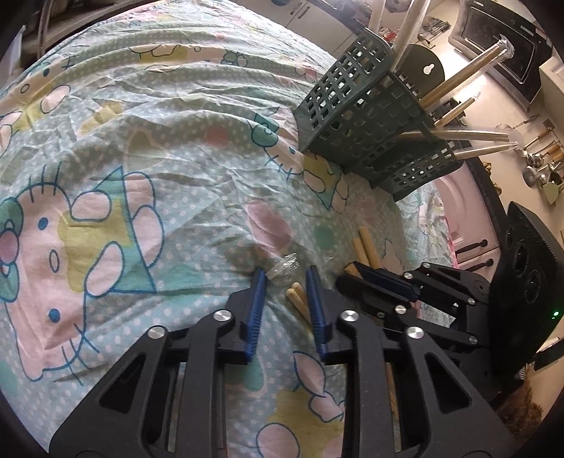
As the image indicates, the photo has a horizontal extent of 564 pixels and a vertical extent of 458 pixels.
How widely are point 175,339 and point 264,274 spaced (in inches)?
2.43

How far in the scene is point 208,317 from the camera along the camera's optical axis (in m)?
0.076

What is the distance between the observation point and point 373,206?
0.712ft

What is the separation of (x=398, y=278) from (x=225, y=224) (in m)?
0.122

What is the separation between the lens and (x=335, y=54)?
1.209 m

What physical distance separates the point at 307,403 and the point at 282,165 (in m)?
0.164

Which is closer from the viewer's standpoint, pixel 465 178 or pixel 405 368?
pixel 405 368

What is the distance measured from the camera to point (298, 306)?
120mm

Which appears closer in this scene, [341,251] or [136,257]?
[136,257]

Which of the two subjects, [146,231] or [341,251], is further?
[341,251]

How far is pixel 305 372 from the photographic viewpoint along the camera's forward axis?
0.106 meters

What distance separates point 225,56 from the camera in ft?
0.590

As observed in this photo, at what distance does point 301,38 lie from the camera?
415mm

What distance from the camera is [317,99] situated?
18.0cm

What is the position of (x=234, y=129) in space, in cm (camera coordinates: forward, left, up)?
(14.4, 3.4, 6.9)

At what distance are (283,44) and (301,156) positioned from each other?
313 mm

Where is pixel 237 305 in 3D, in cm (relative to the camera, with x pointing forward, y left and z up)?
(8.7, 1.9, -3.5)
